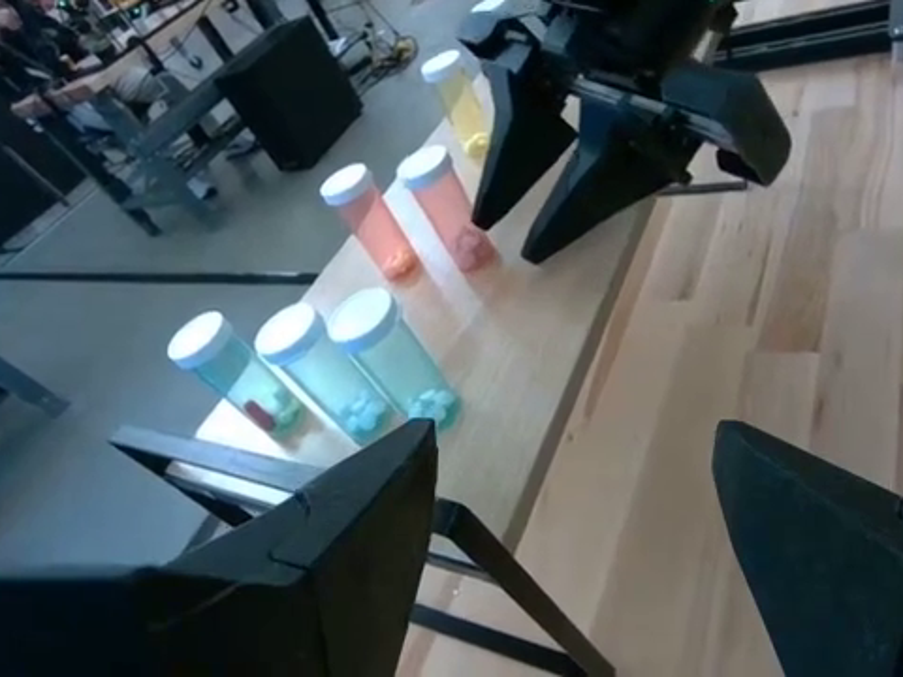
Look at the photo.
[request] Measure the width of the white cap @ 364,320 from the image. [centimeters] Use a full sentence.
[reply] The width of the white cap @ 364,320 is 2.6 cm.
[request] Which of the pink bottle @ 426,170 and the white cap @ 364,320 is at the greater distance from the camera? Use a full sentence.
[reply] Of the pink bottle @ 426,170 and the white cap @ 364,320, the more remote from the camera is the pink bottle.
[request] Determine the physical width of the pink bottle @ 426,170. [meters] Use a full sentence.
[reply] The width of the pink bottle @ 426,170 is 0.022 m.
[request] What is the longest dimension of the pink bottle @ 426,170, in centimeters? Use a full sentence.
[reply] Tip to tip, the pink bottle @ 426,170 measures about 6.4 cm.
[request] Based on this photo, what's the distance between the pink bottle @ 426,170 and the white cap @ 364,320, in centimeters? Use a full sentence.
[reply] The distance from the pink bottle @ 426,170 to the white cap @ 364,320 is 9.2 cm.
